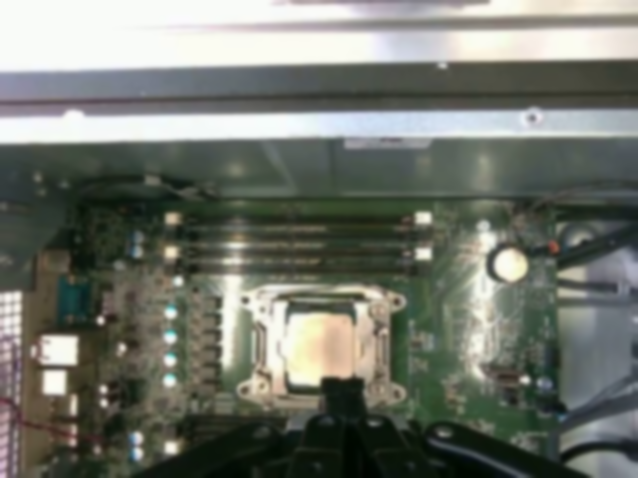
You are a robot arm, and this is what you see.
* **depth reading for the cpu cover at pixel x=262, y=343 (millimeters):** 240
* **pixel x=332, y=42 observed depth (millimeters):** 276
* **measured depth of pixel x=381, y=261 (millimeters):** 241
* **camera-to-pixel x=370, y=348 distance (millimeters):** 234
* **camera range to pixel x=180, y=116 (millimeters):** 100
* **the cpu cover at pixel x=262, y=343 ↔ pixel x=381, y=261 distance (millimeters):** 87
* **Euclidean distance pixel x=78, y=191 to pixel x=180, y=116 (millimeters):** 129
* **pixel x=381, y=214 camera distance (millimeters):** 243
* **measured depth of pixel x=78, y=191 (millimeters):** 196
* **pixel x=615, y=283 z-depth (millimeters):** 250
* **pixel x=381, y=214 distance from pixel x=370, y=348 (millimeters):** 80
